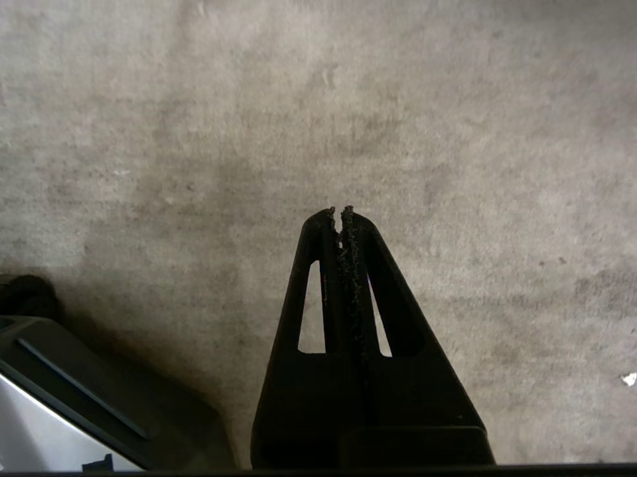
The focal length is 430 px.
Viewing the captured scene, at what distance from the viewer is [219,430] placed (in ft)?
1.56

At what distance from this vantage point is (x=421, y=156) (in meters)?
0.51

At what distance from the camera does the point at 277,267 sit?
1.717 feet

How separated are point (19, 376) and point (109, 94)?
33.0 cm

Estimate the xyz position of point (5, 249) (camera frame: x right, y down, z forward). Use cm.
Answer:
(-37.5, 1.3, 50.0)

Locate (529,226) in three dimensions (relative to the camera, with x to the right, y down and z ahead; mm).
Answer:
(253, -15, 534)

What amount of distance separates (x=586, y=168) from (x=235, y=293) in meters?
0.45

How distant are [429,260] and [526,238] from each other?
0.394ft

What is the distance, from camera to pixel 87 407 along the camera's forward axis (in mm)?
306

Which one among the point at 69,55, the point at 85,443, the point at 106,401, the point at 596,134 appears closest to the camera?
the point at 85,443

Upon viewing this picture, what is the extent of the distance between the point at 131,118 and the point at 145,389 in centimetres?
30.3

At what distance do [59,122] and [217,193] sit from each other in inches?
7.80

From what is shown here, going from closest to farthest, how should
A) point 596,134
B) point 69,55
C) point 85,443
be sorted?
point 85,443, point 69,55, point 596,134

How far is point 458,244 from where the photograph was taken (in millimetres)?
531

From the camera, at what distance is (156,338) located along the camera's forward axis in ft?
1.73

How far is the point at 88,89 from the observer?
1.577 ft

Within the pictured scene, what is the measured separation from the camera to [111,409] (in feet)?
1.05

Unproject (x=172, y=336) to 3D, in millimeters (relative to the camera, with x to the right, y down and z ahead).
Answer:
(-180, 120, 527)

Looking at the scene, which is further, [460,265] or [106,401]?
[460,265]

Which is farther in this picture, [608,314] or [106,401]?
[608,314]

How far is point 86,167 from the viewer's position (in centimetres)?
49.3

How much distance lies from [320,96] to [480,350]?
366mm

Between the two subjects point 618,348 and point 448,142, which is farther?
point 618,348
